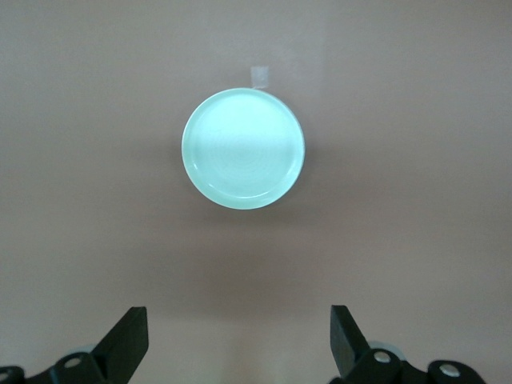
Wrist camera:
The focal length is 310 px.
Question: What forward distance along the gripper's pointing direction separates the fingertips from the green plate near (244, 149), in mm? Roughly is fine.
Answer: 328 millimetres.

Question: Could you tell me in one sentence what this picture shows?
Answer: A pale mint-green plate sits on a smooth greyish-beige surface, with two black gripper fingers reaching in from the bottom corners.

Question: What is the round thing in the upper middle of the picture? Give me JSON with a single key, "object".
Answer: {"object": "plate"}

Question: To center the gripper's aim on the green plate near (244, 149), which vertical direction in the camera picture?
Answer: Up.

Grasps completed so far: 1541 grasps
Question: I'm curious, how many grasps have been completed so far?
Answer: So far, 1541 grasps have been completed.

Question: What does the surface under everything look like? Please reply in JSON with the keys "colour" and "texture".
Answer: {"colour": "greyish beige", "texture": "smooth and slightly shiny"}

